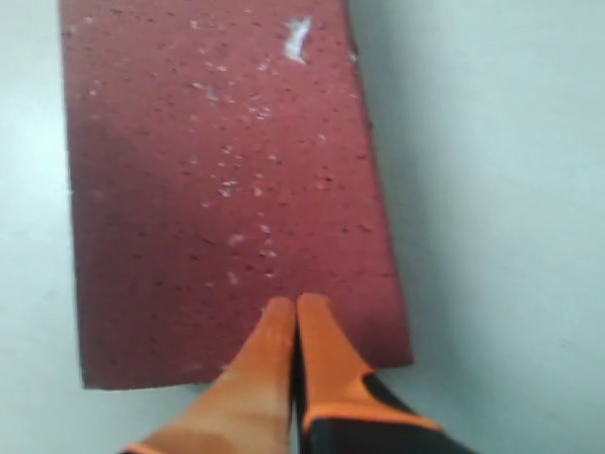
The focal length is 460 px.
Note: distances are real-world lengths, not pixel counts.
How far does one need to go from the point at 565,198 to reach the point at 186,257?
0.493ft

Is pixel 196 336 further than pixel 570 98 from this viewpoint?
No

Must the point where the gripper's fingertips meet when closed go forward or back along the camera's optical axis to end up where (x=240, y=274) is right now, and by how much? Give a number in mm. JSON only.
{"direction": "forward", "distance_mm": 37}

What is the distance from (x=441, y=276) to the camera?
194mm

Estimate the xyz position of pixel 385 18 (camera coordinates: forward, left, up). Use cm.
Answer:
(21.8, -3.9, 8.8)

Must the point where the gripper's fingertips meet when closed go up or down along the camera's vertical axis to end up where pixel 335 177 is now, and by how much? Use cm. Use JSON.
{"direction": "up", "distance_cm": 4.2}

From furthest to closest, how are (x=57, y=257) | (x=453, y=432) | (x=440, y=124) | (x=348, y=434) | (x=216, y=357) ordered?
(x=57, y=257)
(x=440, y=124)
(x=453, y=432)
(x=216, y=357)
(x=348, y=434)

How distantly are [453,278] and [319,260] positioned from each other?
6.9 centimetres

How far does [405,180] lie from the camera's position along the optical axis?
20.4 cm

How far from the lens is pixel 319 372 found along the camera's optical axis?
0.082m

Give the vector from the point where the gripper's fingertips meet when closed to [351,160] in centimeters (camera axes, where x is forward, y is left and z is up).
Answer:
(3.9, -1.8, 4.8)

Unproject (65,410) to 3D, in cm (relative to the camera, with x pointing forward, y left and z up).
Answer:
(21.9, 10.9, -9.4)

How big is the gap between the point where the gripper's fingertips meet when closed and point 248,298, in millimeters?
39

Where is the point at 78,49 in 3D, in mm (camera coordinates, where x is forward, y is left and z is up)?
(173, 82, 58)

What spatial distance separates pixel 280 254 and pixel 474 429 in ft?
0.344

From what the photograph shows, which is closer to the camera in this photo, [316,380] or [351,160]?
[316,380]

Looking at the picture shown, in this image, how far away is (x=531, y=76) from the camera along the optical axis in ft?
0.657

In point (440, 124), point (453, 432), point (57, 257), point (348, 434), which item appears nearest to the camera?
point (348, 434)

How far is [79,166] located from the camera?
16.7 cm

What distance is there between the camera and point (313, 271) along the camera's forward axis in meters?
0.155

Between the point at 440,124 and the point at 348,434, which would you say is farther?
the point at 440,124

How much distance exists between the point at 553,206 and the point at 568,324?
0.152ft

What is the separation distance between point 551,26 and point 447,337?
0.456 feet

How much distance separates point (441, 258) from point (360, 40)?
107 millimetres

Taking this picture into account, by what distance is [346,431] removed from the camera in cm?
6.4

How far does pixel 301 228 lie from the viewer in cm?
15.7

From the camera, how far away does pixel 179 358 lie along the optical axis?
0.155m
